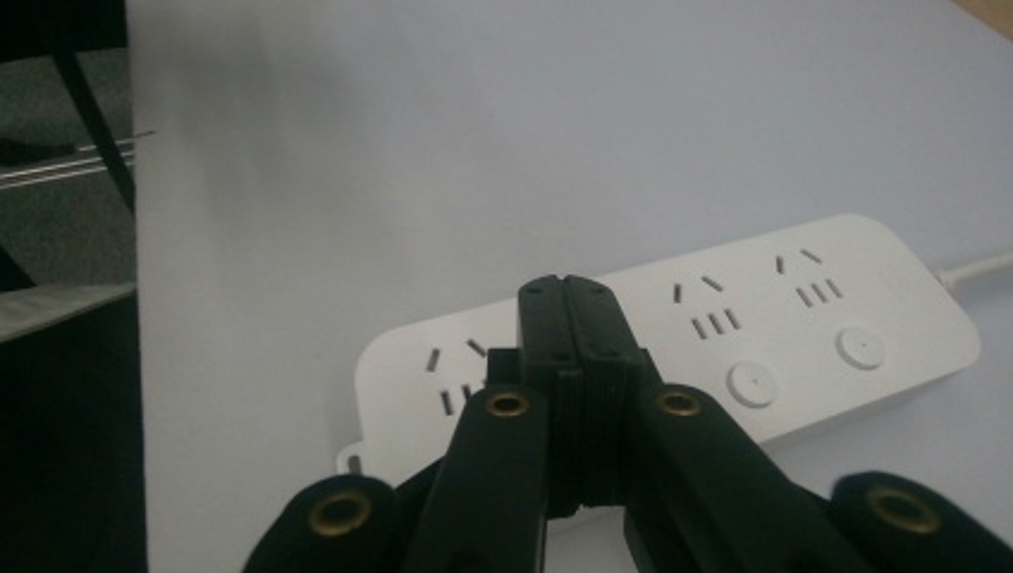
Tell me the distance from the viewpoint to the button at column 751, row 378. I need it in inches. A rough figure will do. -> 6 inches.
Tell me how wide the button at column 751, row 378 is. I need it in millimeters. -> 14 millimeters.
